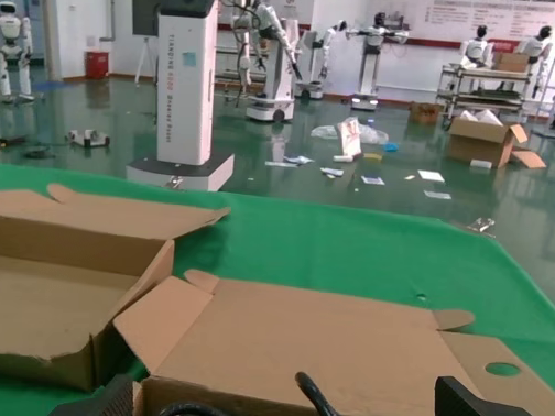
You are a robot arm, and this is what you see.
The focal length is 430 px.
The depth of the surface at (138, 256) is 49cm.
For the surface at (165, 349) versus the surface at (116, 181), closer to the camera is the surface at (165, 349).
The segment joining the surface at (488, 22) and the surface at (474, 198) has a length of 413cm.
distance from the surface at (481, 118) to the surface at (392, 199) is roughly 206cm
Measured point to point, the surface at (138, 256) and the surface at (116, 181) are 34cm apart.
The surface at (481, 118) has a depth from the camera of 463cm.
